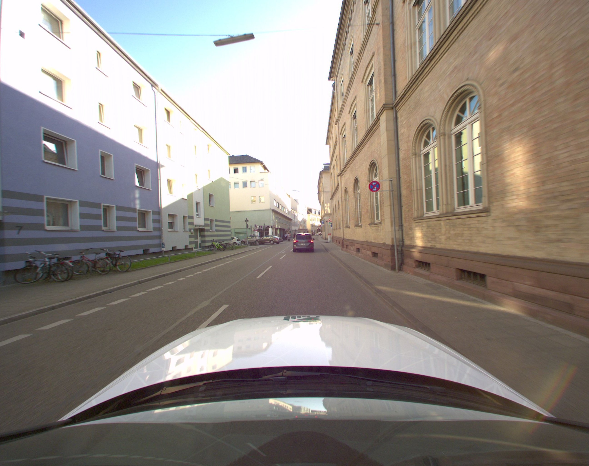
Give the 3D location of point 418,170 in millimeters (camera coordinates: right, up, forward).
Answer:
(3790, 1895, 6968)

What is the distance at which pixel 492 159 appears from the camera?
4173 mm

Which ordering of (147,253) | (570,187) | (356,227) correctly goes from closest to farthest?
(570,187) < (356,227) < (147,253)

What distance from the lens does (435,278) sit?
5.85 meters

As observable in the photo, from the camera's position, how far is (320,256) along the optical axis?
49.1 feet

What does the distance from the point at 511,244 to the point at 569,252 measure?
85 centimetres

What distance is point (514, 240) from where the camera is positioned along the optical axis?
3.82 m

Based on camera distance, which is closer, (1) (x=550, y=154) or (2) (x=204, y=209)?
(1) (x=550, y=154)

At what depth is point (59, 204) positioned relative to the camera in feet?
32.2

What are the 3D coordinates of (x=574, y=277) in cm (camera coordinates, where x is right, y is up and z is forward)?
(366, -60, 292)

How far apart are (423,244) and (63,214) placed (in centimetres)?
1502

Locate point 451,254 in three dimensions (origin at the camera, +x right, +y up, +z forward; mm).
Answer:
(3675, -529, 5300)

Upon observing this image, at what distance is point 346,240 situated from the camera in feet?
51.9

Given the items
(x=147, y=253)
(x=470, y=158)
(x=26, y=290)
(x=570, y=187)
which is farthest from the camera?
(x=147, y=253)

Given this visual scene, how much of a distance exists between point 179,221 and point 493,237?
1921 centimetres

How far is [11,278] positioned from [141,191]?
7.32m

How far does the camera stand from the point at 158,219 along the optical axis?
1551 cm

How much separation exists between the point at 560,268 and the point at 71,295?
10.5 metres

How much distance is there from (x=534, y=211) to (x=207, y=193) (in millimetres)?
23918

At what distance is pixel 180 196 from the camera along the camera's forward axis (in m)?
18.1

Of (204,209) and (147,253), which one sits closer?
(147,253)

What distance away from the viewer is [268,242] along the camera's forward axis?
35.0 m

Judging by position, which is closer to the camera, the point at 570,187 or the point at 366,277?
the point at 570,187
